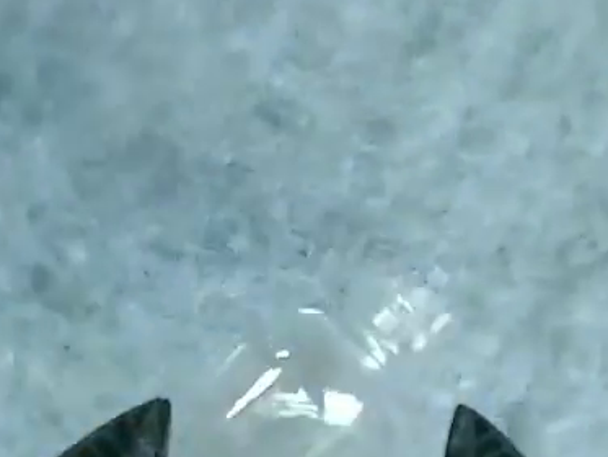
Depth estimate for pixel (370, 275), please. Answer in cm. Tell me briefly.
The z-distance from the camera to pixel (370, 275) is 15.4cm.

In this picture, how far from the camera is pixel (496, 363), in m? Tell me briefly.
Pixel (496, 363) is at a depth of 0.164m.

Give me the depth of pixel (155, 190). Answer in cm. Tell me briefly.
The distance between the lens and pixel (155, 190) is 14.1cm.

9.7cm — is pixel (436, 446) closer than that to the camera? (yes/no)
No.

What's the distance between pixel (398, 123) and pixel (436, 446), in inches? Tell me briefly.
As the crow flies, pixel (398, 123) to pixel (436, 446) is 2.9in.

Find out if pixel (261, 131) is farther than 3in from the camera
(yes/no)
Yes.

